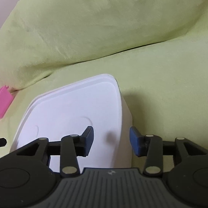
> I want to know how far the green-covered sofa seat @ (191, 96) is from pixel (204, 0).
Options: 0.737 m | 0.161 m | 0.345 m
0.345 m
> In this picture, how far from the camera is the small pink box @ (0, 104)?
Options: 0.802 m | 0.389 m | 0.188 m
0.802 m
> The closed lid @ (68, 114) is how far from the small pink box @ (0, 104)?
Options: 0.868 m | 0.182 m | 0.397 m | 0.083 m
0.868 m
> Estimate the distance between the camera and the closed lid @ (68, 114).
Options: 0.235 m | 0.477 m
0.235 m
> Give me the range from the camera to the green-covered sofa seat @ (191, 96).
Options: 1.010 m | 1.903 m | 0.536 m | 0.285 m
0.285 m
